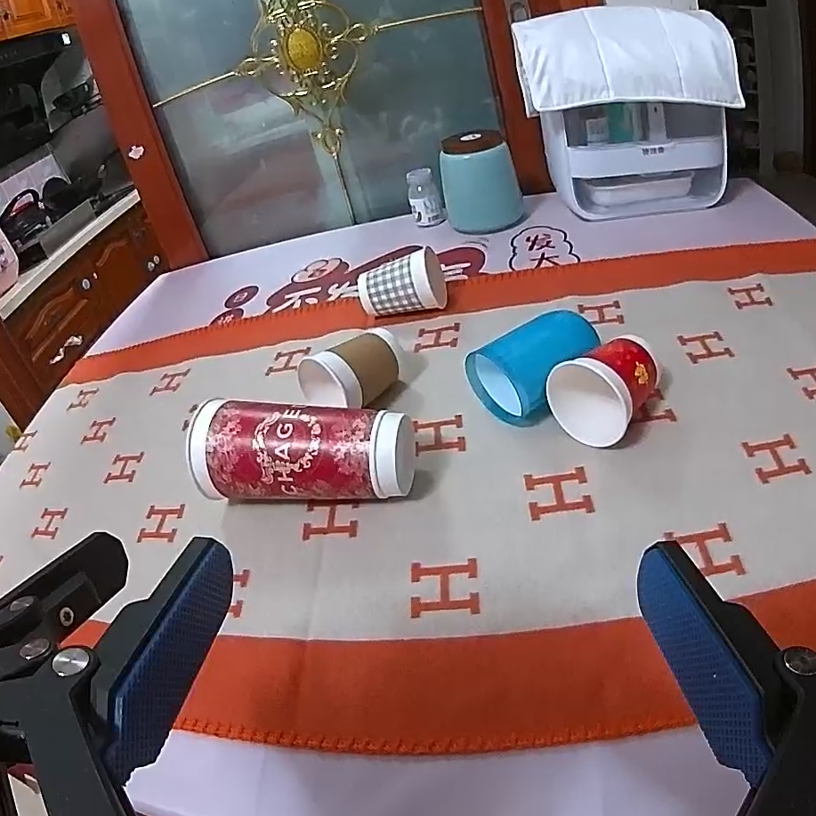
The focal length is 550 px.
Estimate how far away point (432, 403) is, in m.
0.509
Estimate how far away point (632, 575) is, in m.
0.331
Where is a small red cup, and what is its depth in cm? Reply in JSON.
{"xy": [600, 391], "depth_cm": 40.2}
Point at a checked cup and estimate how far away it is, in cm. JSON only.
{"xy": [401, 282], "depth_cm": 60.3}
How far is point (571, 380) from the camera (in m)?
0.415
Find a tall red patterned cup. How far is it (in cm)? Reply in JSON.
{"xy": [302, 451], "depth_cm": 39.8}
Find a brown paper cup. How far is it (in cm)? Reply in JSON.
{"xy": [348, 368], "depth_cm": 47.5}
